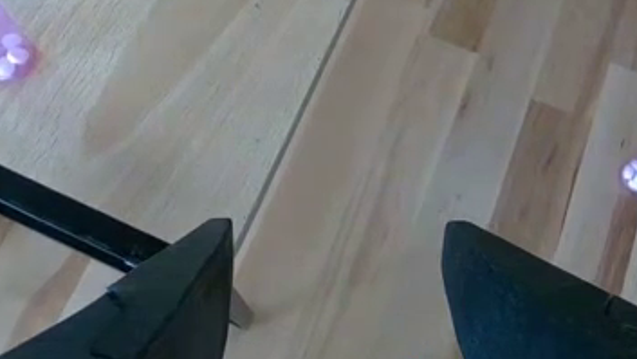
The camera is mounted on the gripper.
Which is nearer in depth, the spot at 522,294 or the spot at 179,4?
The spot at 522,294.
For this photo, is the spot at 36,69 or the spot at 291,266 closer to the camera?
The spot at 36,69.
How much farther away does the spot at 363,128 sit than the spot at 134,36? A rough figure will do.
0.15 metres.
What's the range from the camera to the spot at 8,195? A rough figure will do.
0.19 metres.
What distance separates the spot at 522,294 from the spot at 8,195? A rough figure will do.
0.17 metres.
